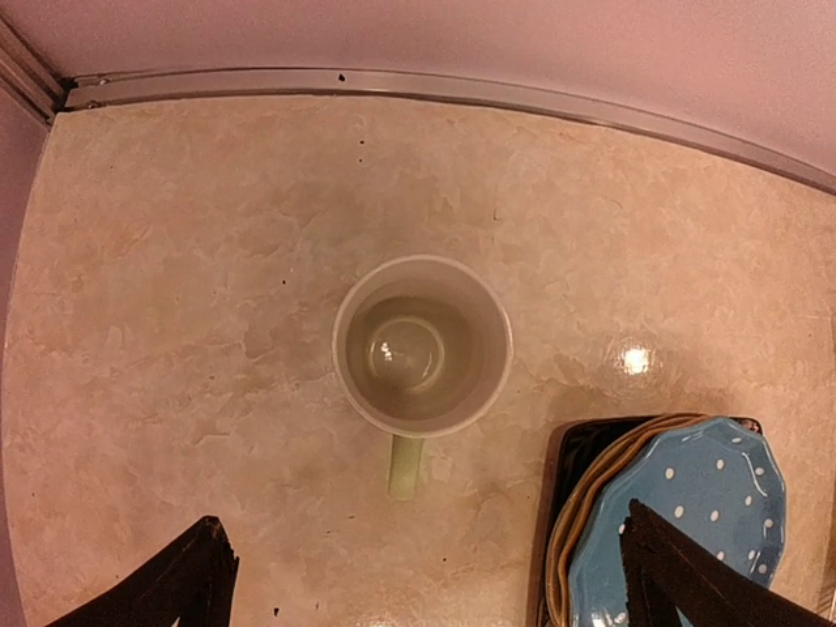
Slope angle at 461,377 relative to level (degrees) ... 85
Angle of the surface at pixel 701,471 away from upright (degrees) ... 87
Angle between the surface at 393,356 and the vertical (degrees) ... 89
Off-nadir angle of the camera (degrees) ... 10
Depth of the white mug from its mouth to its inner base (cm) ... 10.1
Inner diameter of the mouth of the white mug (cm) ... 7.5
